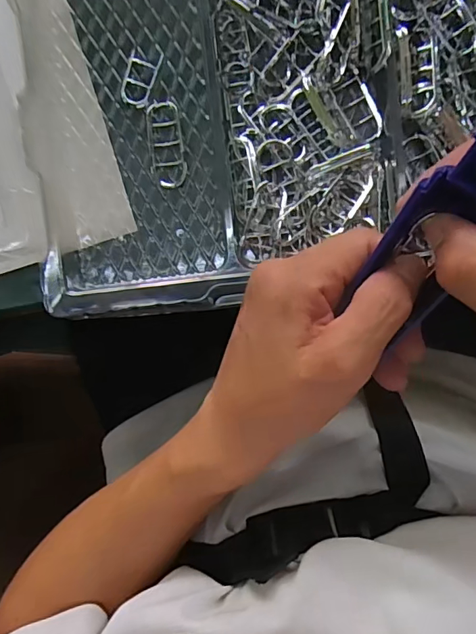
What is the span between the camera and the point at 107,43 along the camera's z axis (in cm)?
30.8

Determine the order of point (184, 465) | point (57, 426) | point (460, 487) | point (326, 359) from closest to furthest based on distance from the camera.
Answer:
point (326, 359)
point (184, 465)
point (460, 487)
point (57, 426)

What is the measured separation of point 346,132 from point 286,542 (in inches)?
9.80

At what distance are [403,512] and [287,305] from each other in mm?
158

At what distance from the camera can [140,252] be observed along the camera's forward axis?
1.035 feet

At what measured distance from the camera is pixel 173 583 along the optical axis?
0.285 metres

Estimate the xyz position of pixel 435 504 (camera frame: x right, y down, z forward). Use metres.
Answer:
(0.118, 0.112, 0.286)

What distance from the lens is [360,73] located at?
11.54 inches

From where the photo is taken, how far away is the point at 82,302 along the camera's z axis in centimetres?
29.3

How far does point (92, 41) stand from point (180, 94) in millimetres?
66

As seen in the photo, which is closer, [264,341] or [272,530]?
[264,341]

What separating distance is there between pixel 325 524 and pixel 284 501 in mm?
28

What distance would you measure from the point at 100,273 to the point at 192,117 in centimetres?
11.6

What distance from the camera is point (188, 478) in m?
0.257

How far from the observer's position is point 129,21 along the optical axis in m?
0.307

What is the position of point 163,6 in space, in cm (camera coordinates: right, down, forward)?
(-4.7, -19.7, 30.5)

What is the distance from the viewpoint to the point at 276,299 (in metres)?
0.219

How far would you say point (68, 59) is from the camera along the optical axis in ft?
1.012

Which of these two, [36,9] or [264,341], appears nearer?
[264,341]

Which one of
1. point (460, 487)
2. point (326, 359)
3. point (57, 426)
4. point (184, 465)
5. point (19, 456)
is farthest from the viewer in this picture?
point (57, 426)

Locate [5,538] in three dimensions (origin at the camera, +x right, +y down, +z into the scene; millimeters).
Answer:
(-237, 226, 490)

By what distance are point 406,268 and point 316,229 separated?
84 mm

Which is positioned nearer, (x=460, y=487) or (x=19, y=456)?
(x=460, y=487)
